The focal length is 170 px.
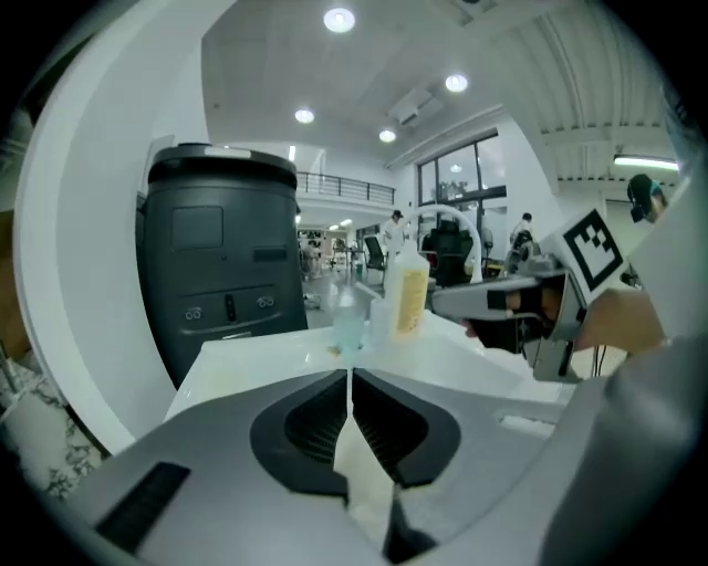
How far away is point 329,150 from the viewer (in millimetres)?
4633

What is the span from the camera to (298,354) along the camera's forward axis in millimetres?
356

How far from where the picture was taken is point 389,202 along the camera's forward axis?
5.963 metres

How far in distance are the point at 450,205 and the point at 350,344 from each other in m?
5.700

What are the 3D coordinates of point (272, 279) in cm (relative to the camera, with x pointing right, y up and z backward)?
(-26.9, 1.5, -52.9)

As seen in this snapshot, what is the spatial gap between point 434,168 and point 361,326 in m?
6.495

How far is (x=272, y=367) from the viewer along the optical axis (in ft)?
1.009

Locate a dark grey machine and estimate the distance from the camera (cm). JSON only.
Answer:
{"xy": [226, 271], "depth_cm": 42.7}

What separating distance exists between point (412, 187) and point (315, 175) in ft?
10.879

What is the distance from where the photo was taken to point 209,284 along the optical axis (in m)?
0.401

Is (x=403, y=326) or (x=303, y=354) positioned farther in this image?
(x=403, y=326)

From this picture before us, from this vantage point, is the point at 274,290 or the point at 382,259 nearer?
the point at 274,290

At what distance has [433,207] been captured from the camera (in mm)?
330

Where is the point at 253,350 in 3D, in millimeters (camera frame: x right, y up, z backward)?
(-226, -155, -335)

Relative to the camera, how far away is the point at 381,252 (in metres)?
2.699

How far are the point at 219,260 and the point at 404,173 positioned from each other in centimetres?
678.8

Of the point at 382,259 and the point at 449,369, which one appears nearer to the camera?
the point at 449,369

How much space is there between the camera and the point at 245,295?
0.474m
